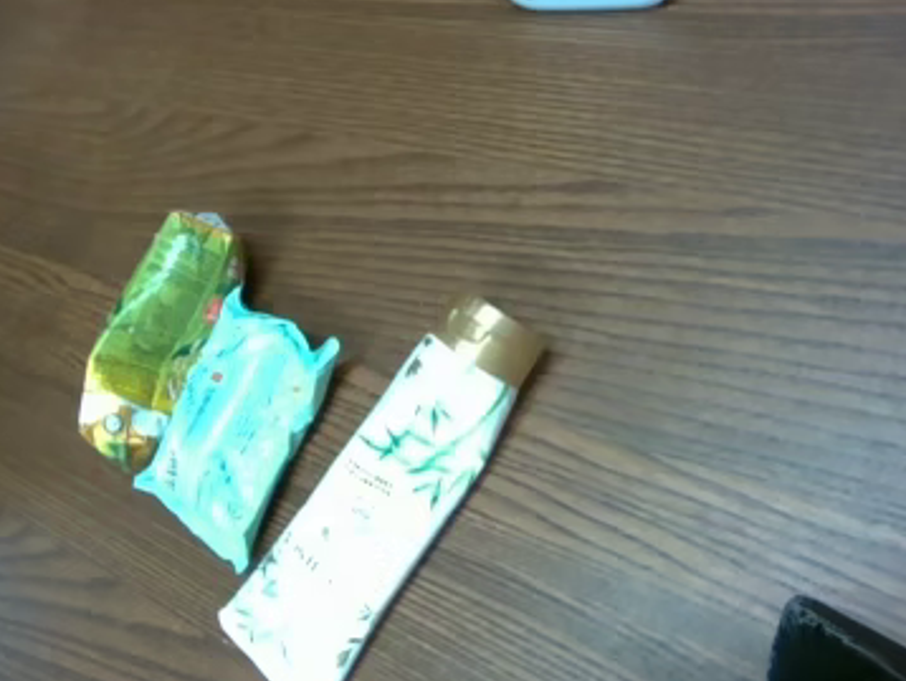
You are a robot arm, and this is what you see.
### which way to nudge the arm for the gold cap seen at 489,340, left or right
right

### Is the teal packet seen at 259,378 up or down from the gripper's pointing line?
down

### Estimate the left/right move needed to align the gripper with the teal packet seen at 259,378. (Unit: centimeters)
left 5.8 cm

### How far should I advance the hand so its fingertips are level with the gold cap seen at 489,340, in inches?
10.2 in

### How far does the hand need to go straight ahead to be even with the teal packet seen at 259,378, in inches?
12.2 in

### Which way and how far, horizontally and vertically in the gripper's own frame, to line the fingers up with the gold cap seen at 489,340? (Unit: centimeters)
right 5.2 cm, down 7.9 cm

